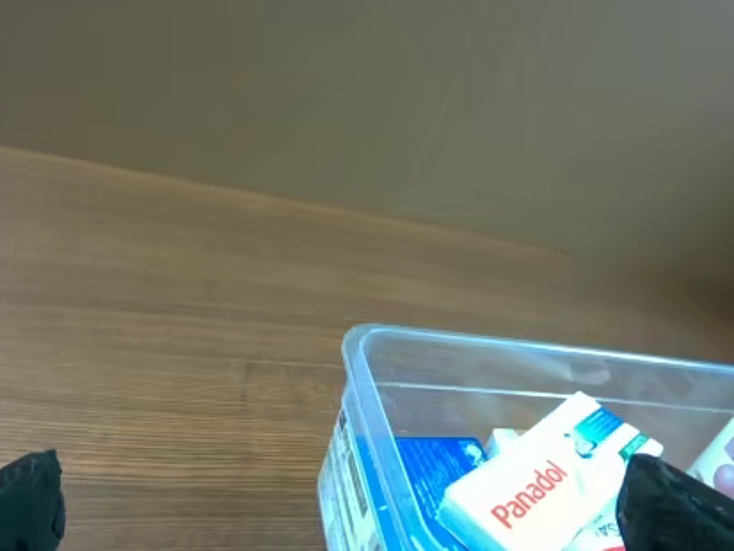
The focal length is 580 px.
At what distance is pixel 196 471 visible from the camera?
30.5cm

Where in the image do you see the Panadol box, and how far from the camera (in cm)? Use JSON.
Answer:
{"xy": [539, 487], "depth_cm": 25.9}

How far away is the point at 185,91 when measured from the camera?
1.742 feet

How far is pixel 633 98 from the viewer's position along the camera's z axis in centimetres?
61.4

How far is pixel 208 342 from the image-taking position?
0.39 metres

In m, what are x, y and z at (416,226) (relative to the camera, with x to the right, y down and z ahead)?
(0.055, -0.055, 0.653)

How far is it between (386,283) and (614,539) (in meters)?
0.30

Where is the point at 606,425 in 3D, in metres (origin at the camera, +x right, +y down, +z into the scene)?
(0.123, 0.077, 0.300)

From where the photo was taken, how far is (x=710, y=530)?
2.91 inches

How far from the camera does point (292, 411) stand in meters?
0.36

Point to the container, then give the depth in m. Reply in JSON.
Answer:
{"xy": [365, 423], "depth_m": 0.225}

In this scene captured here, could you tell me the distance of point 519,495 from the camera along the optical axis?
0.26m

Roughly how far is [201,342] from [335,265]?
0.556 feet

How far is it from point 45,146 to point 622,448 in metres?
0.54

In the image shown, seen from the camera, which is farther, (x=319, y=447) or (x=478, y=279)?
(x=478, y=279)

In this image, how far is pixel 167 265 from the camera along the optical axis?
17.87 inches

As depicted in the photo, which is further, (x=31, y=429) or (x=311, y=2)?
(x=311, y=2)

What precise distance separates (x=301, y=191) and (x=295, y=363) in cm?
25.8

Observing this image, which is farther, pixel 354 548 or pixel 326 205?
pixel 326 205
